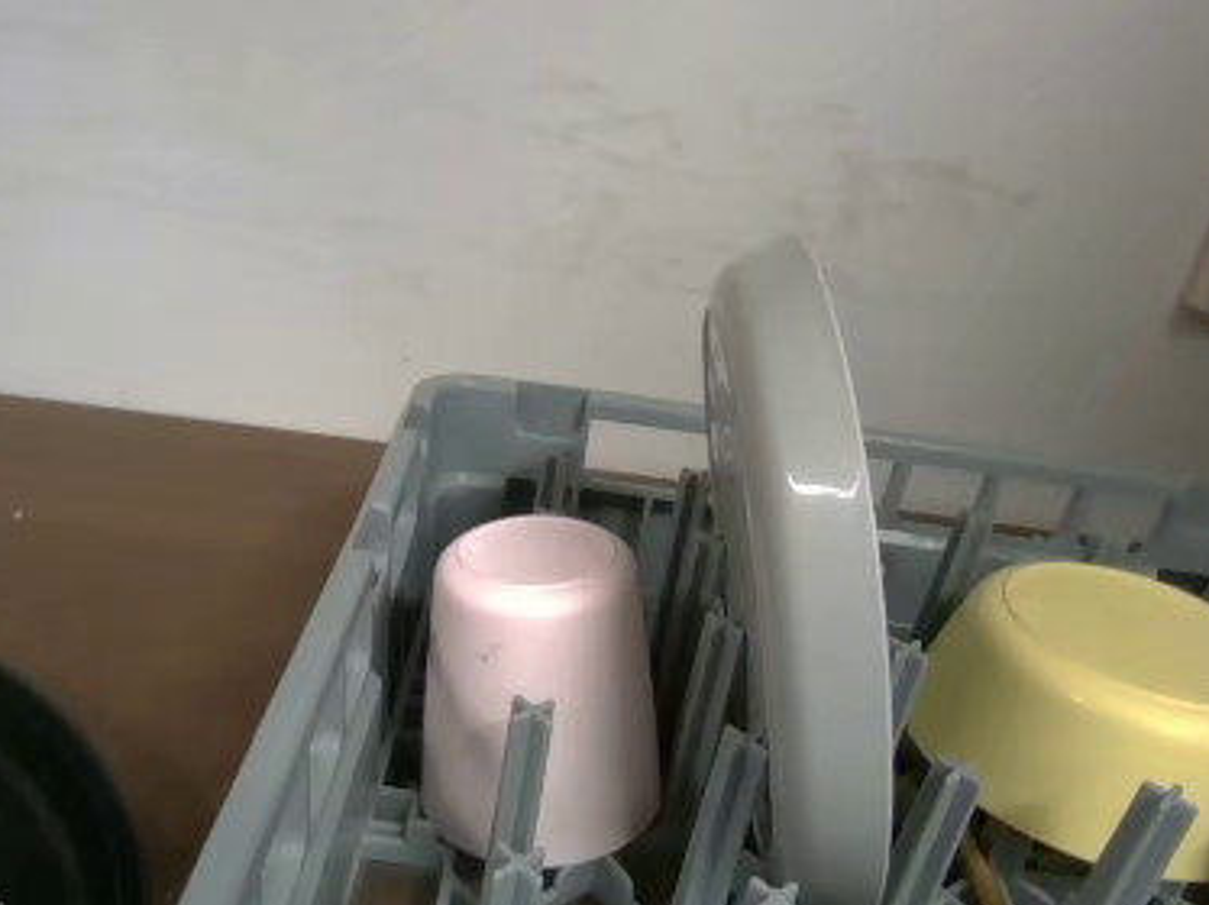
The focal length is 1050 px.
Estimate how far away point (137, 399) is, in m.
0.616
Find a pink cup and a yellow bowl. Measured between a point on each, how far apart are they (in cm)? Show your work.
Pink cup: at (538, 583), depth ≈ 28.1 cm
Yellow bowl: at (1103, 690), depth ≈ 29.0 cm
Offset in the image plane ≈ 16.0 cm
Depth offset = 29.0 − 28.1 = 0.9 cm
Straight-line distance = √(offset in the image plane² + depth offset²) = √(16.0² + 0.9²) = 16.0 cm
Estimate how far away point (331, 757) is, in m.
0.268
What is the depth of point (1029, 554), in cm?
44.3
